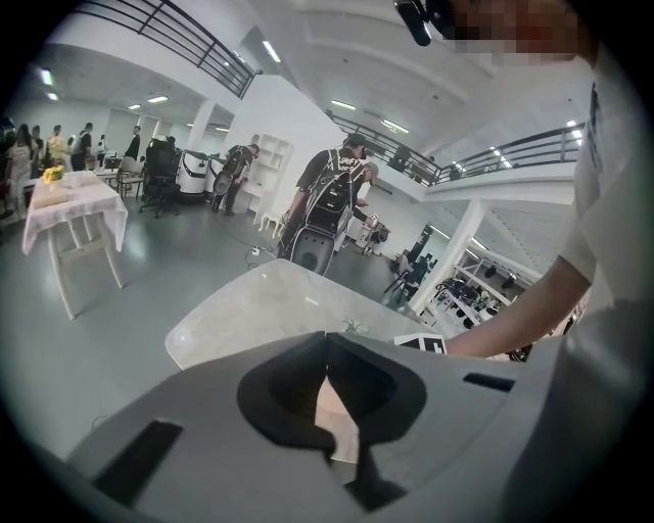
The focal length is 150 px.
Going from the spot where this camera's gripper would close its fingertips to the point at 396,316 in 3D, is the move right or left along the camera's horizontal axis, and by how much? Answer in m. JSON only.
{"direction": "right", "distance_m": 0.378}

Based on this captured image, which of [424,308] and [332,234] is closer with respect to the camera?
[332,234]

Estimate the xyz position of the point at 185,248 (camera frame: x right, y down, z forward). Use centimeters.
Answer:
(-175.3, -11.1, 153.4)

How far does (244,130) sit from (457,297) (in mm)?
5261

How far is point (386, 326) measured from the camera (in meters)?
0.641

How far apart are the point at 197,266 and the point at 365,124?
7.500 metres

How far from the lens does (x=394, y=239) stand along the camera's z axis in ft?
15.589

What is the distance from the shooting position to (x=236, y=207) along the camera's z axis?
3.145m

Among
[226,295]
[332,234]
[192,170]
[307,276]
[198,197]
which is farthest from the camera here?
[198,197]

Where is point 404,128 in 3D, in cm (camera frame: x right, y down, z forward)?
(311.7, -516.2, 465.8)

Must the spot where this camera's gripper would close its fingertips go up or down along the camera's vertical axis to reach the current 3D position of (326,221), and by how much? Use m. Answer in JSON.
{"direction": "up", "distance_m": 0.331}

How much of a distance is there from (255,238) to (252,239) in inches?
2.97

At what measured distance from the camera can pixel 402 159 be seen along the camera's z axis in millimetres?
4063

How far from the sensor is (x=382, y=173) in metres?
4.076

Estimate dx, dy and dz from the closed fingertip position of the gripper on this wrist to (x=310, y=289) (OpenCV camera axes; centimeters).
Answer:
(-7.5, 8.3, 53.6)

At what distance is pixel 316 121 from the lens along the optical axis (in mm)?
2629

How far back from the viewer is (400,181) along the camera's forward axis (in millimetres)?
4091

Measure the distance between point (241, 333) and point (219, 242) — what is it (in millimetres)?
2171

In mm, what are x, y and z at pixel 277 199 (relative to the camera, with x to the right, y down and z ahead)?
(-1076, -1294, 3234)

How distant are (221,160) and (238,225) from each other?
1.596 metres

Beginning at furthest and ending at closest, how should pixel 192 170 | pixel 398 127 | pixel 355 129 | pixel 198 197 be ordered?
pixel 398 127, pixel 355 129, pixel 198 197, pixel 192 170

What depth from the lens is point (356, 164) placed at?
42.12 inches

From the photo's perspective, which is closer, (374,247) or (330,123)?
(330,123)

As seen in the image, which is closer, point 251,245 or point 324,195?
point 324,195

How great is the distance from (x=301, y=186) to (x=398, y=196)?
4.325 meters

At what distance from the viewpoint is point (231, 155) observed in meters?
2.393

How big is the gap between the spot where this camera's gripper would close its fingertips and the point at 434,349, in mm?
213
